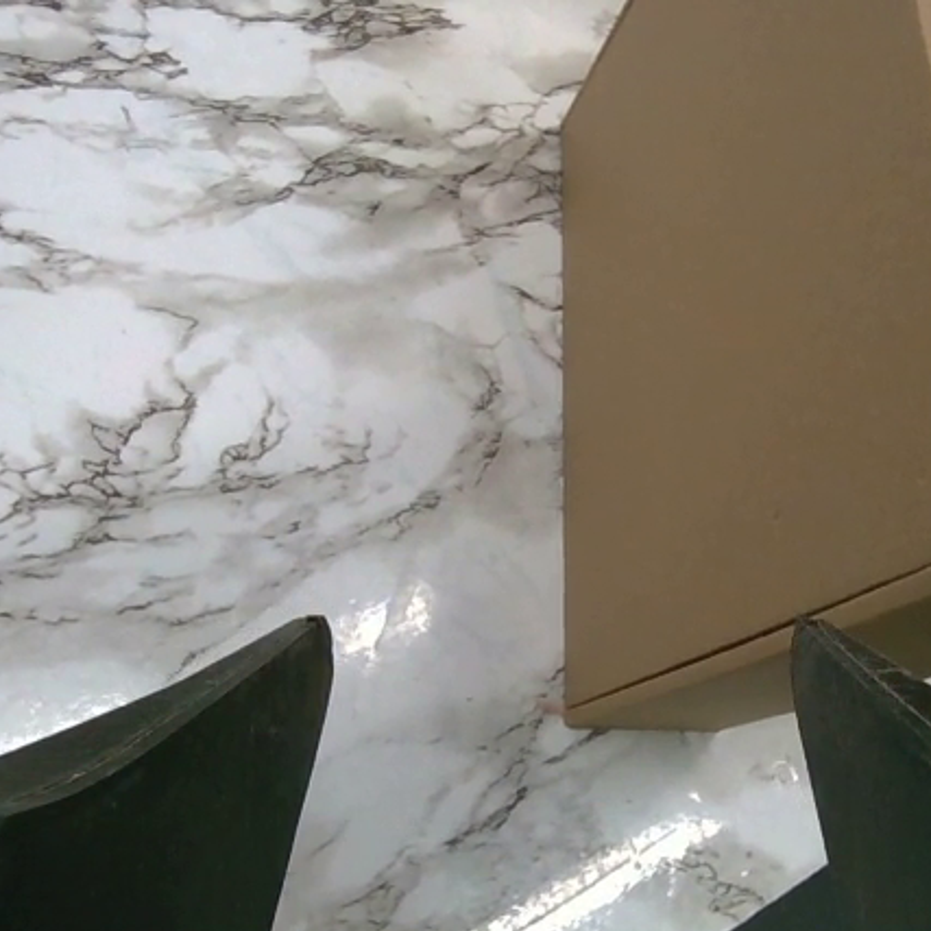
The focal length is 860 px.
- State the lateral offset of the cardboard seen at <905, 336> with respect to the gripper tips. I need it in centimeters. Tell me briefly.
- It's 6.5cm right.
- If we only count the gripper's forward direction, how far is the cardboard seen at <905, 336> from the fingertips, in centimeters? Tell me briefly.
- Approx. 4.9cm.
